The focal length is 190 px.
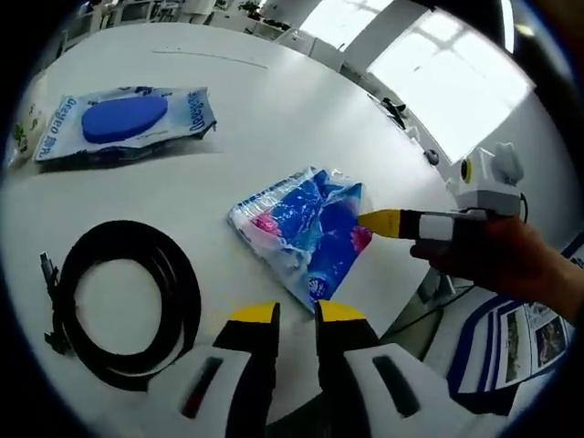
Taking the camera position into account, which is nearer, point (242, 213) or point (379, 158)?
point (242, 213)

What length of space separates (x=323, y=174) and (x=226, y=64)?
1.066ft

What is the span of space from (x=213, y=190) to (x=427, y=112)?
8.386 feet

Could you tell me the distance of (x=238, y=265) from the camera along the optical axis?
5.06 inches

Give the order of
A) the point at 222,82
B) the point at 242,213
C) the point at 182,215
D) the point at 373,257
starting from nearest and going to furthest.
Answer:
the point at 182,215, the point at 242,213, the point at 373,257, the point at 222,82

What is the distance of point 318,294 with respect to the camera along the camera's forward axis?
14.0cm

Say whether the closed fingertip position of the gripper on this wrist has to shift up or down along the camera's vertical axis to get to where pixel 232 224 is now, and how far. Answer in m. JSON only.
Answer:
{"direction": "up", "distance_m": 0.045}

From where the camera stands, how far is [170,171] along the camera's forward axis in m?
0.130

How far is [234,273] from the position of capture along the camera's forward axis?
124mm

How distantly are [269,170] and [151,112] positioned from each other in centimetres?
14.4

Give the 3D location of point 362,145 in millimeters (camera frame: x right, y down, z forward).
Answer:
(140, -158, 384)

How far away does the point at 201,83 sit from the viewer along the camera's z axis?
0.684 ft

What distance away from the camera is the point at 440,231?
13.2 cm

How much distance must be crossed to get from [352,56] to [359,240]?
127.40 inches

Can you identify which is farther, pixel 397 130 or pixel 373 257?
pixel 397 130

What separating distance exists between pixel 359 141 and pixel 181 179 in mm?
363

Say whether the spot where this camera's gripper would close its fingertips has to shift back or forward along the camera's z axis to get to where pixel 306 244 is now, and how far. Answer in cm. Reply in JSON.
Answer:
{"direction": "forward", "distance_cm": 2.9}

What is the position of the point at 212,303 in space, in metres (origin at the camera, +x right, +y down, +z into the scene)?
(-0.055, 0.055, 0.106)

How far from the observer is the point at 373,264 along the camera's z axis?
208 mm

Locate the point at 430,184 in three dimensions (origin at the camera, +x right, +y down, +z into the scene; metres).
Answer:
(0.565, -0.143, 0.680)

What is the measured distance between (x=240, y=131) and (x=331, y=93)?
1.515 feet

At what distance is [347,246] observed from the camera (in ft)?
0.591

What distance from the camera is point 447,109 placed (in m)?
1.481

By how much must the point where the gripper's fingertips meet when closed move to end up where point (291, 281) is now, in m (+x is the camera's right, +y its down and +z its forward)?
(-0.003, -0.005, 0.010)

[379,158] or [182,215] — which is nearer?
[182,215]

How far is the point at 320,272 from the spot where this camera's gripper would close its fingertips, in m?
0.033

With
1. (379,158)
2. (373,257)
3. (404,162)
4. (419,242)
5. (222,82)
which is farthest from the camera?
(404,162)
